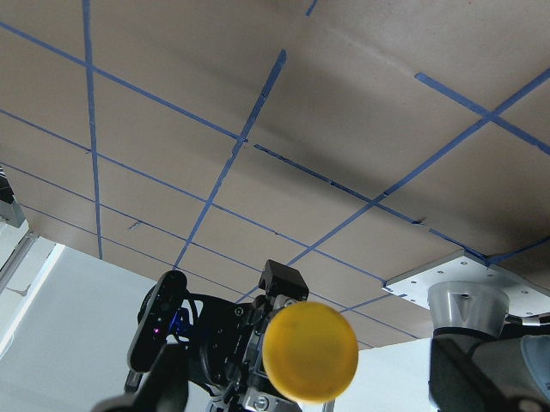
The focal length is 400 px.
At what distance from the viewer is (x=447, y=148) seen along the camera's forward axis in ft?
1.698

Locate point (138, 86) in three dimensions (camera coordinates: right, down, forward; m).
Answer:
(-0.199, -0.173, 0.577)

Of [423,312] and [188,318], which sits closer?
[188,318]

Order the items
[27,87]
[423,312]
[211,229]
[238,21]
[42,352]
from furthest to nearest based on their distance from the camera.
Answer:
[42,352] → [423,312] → [211,229] → [27,87] → [238,21]

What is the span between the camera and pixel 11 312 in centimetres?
163.5

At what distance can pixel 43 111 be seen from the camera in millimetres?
699

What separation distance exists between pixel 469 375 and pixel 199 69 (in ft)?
1.600

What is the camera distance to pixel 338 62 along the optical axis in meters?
0.452

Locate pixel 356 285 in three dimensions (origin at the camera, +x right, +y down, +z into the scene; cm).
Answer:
(19.2, 19.2, 96.8)

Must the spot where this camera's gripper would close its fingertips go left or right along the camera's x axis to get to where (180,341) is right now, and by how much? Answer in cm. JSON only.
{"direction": "left", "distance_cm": 9.1}

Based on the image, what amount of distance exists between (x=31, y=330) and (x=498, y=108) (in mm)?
1854

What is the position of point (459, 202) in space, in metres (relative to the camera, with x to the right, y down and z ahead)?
(0.274, -0.006, 0.601)

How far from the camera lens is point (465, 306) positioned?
751 millimetres

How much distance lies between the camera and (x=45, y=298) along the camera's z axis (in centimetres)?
167.9

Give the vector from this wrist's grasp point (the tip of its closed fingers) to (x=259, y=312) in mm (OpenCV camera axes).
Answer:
(-23, 16, 117)

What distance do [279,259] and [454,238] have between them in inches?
16.29

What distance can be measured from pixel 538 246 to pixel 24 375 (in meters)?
1.846

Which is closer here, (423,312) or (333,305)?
(423,312)

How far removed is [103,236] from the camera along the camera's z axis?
1163 millimetres

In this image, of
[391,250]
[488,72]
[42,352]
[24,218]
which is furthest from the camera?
[42,352]

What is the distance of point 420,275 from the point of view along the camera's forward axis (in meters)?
0.799

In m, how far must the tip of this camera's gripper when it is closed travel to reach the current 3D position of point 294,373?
0.016

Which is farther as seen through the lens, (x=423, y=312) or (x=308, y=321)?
(x=423, y=312)

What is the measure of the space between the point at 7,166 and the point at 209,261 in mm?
537

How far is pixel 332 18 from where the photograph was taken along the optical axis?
0.410 m

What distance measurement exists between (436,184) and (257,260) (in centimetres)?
53.3

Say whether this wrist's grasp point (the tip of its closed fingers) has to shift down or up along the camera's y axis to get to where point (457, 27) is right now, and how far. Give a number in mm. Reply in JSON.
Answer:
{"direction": "up", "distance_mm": 229}
